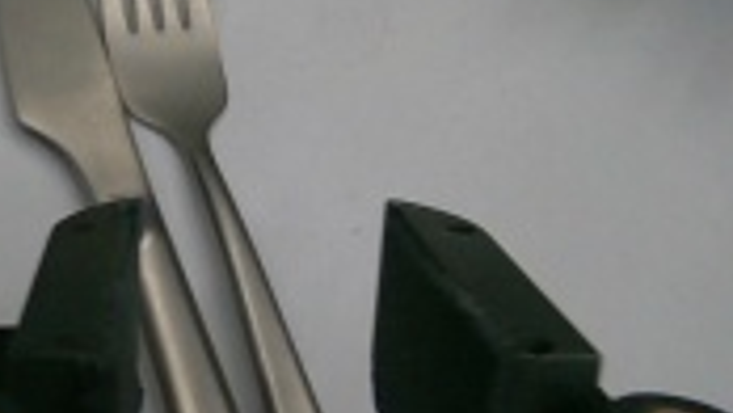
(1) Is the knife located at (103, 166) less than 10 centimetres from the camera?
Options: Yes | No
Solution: No
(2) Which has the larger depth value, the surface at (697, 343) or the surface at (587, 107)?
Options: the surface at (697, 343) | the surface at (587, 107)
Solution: the surface at (587, 107)
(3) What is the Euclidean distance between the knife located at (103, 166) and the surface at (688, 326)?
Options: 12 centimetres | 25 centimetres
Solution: 12 centimetres
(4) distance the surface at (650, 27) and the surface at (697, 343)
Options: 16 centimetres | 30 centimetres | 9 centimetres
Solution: 9 centimetres
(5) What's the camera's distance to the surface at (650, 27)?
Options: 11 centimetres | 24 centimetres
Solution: 24 centimetres
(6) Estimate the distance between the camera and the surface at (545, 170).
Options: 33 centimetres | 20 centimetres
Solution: 20 centimetres
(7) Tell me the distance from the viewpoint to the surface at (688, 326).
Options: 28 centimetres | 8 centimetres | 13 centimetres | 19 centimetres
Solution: 19 centimetres
